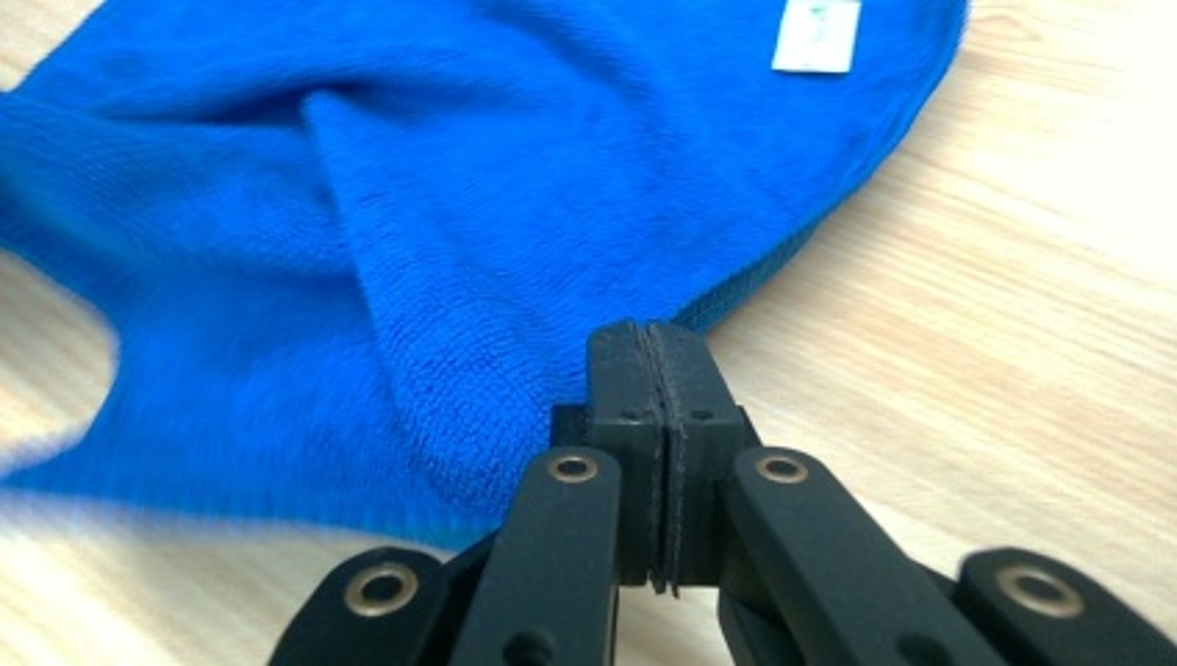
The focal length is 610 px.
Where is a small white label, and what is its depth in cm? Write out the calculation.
Position in the image: (814, 48)
Edges: (778, 36), (853, 36)
Apparent span = 853 - 778 = 75 px
Real span ≈ 2.2 cm
Distance from the camera = focal length × real span / apparent span = 610 × 2.2 / 75 = 17.9 cm
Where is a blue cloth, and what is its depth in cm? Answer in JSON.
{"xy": [356, 192], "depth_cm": 15.9}
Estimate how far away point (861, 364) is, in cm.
13.7
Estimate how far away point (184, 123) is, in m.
0.19
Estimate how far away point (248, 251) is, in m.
0.15
